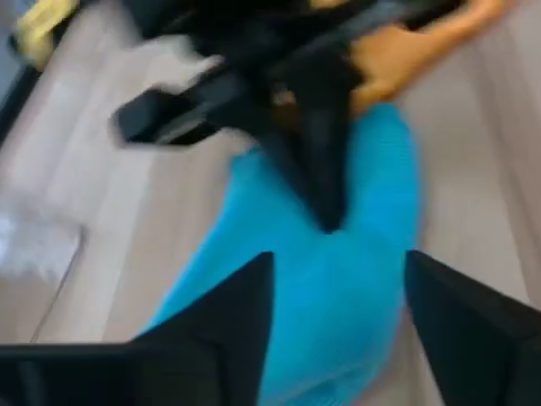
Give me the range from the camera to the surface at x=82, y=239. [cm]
The camera is 30.0 cm from the surface at x=82, y=239.
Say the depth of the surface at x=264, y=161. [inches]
Around 8.2 in.
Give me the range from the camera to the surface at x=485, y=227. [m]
0.145 m or so.
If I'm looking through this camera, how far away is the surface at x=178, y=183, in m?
0.270 m, roughly.
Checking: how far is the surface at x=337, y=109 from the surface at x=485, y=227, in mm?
Approximately 83 mm.
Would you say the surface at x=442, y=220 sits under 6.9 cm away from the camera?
no
